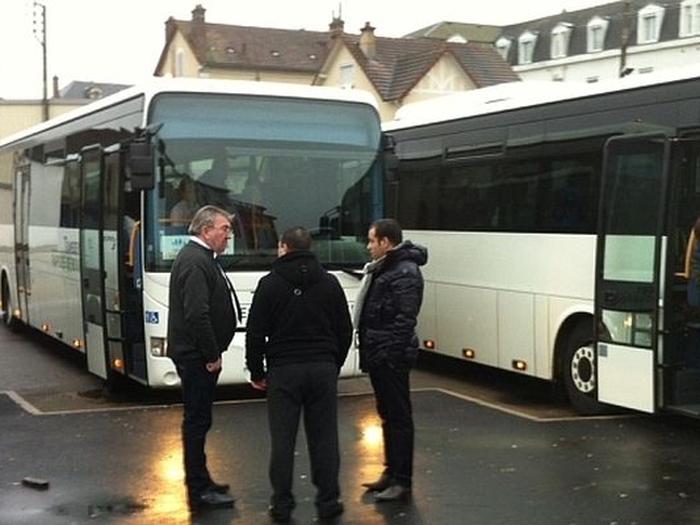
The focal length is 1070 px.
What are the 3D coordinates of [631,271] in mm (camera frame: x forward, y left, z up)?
(10054, -2626, -80)

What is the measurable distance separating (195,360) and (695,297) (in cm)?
484

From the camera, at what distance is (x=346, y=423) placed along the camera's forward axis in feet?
34.2

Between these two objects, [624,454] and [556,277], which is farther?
[556,277]

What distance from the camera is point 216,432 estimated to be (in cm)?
996

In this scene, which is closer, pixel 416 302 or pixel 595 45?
pixel 416 302

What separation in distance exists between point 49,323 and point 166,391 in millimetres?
3369

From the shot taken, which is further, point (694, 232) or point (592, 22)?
point (592, 22)

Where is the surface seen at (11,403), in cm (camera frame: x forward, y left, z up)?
(1164, 368, -153)

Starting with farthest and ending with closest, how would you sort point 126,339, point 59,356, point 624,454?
point 59,356, point 126,339, point 624,454

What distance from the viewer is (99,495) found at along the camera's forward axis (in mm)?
7748

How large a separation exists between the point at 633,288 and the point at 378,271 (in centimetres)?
344

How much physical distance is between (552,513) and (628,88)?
494 centimetres

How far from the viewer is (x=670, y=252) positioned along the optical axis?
970 centimetres

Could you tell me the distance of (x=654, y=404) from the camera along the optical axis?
9.73 meters

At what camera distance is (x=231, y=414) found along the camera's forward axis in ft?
35.8

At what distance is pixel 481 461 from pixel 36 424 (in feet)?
14.4

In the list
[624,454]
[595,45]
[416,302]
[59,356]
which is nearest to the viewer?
[416,302]

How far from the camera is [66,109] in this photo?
5701 centimetres

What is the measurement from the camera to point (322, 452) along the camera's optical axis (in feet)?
23.1

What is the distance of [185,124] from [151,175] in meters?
0.86

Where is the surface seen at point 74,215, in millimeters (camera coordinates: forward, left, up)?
(13427, 3452, 583)

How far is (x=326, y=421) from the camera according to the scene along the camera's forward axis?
7031mm
